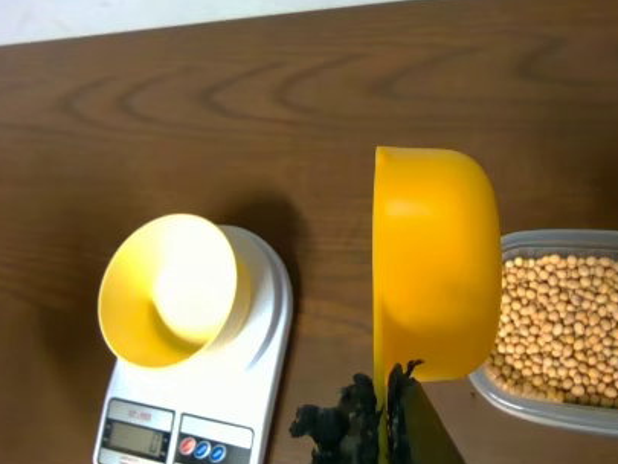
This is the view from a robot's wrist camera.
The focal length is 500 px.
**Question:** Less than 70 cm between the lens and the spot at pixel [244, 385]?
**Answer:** yes

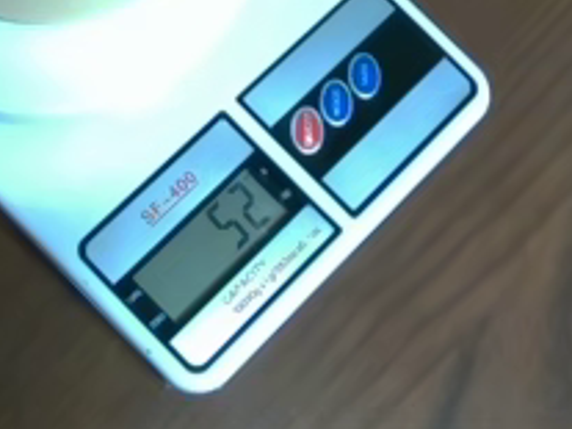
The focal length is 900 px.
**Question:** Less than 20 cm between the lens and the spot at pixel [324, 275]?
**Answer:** no

